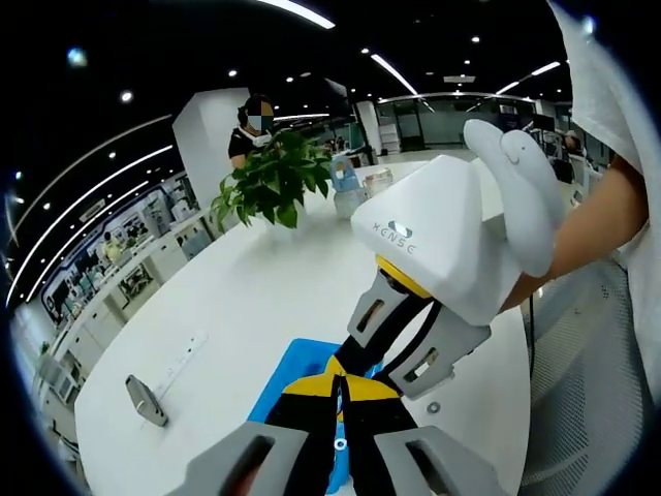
Check whether point x=468, y=293 lies at a greater depth than point x=476, y=334.
=> No
Check whether point x=268, y=276 lies at a greater depth than point x=169, y=381.
=> Yes
Check whether point x=306, y=198 lies at a greater depth than point x=480, y=274.
=> Yes
Determine whether point x=217, y=346 is positioned at a distance of less than 50 cm from the camera.
=> Yes
